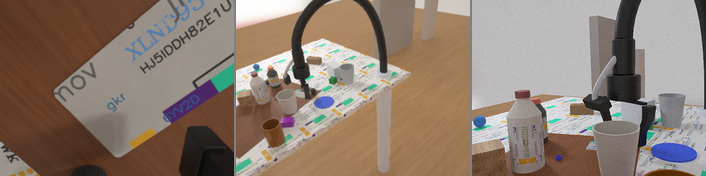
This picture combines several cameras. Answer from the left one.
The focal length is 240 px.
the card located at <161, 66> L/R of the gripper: right
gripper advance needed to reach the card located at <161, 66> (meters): 0.026
